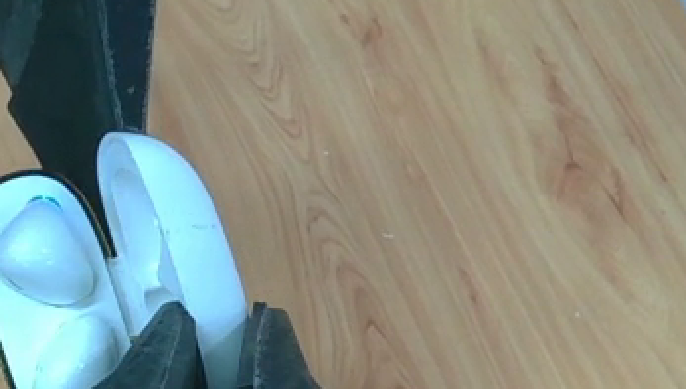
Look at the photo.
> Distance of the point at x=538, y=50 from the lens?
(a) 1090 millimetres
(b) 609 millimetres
(b) 609 millimetres
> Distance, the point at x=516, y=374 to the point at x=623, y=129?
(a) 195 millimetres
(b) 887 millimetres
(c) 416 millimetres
(a) 195 millimetres
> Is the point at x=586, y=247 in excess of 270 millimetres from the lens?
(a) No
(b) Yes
(b) Yes
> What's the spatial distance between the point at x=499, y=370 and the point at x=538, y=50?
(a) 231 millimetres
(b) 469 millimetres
(a) 231 millimetres
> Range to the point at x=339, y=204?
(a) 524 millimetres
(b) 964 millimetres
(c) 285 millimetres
(a) 524 millimetres
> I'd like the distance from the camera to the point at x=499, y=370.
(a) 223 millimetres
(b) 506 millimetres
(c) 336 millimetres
(b) 506 millimetres
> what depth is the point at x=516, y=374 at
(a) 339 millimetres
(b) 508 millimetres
(b) 508 millimetres
